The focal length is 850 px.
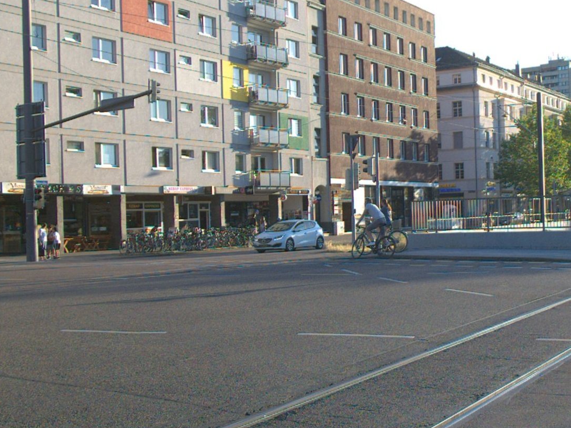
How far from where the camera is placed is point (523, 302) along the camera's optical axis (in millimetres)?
13282

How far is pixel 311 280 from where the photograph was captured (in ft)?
60.1

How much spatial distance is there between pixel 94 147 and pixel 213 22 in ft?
44.5

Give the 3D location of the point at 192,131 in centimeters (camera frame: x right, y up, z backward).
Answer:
(-584, 496, -5406)

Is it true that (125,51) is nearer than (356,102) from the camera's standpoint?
Yes

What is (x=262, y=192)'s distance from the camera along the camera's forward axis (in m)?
59.9

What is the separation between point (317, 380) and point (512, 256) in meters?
17.2

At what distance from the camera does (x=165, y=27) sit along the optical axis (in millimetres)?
52199

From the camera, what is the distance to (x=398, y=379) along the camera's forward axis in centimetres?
766

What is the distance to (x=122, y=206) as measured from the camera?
162ft

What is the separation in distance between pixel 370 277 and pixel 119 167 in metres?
32.8

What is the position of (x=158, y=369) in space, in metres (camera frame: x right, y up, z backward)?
(-1.23, -1.45, -8.47)

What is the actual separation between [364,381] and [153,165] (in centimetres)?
4462

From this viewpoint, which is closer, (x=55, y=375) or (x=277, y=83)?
(x=55, y=375)

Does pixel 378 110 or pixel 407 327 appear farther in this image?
pixel 378 110

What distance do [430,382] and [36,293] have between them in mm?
11876

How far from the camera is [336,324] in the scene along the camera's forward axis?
11.2 m

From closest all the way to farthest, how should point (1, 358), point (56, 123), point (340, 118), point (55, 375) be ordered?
point (55, 375), point (1, 358), point (56, 123), point (340, 118)

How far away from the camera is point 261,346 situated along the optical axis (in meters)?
9.70

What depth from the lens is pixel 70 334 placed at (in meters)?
11.2

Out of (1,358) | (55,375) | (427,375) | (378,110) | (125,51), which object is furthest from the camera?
(378,110)

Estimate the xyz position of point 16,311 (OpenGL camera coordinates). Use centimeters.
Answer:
(-430, -149, -1411)

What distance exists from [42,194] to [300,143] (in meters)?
27.5
